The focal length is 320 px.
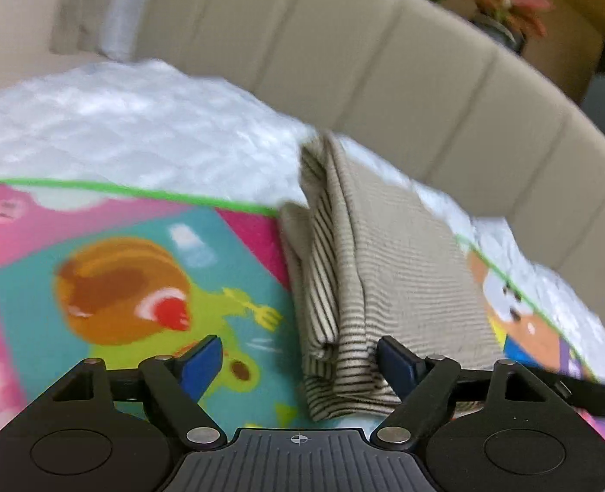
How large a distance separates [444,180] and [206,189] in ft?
1.41

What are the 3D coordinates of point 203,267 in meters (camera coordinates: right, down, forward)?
(-0.069, 0.015, 0.216)

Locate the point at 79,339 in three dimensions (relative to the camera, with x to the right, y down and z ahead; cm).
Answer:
(-12.0, 4.9, 13.8)

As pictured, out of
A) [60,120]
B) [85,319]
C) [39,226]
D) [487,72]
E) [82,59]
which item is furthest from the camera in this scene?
[82,59]

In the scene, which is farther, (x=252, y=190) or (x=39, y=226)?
(x=252, y=190)

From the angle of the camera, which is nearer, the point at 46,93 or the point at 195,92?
the point at 46,93

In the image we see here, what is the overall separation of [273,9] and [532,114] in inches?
19.95

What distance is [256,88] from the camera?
56.5 centimetres

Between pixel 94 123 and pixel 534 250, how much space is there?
2.542 feet

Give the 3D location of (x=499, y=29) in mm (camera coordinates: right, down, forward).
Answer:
(432, -484, 490)

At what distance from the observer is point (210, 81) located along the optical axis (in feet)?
1.82

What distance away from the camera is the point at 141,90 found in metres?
0.42

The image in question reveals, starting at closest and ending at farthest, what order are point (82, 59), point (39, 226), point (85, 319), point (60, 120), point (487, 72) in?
point (85, 319) < point (39, 226) < point (60, 120) < point (487, 72) < point (82, 59)

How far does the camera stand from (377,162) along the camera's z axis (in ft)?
1.72

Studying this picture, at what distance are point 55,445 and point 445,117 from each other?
59.6 centimetres

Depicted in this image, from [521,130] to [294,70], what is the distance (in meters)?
0.43

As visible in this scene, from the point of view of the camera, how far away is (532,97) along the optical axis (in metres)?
0.42

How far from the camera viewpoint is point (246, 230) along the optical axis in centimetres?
26.4

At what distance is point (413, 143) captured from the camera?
523 millimetres

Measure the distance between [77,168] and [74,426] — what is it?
0.27 m

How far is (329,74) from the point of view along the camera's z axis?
1.677ft

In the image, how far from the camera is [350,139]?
0.55 metres

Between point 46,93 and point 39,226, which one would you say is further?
point 46,93
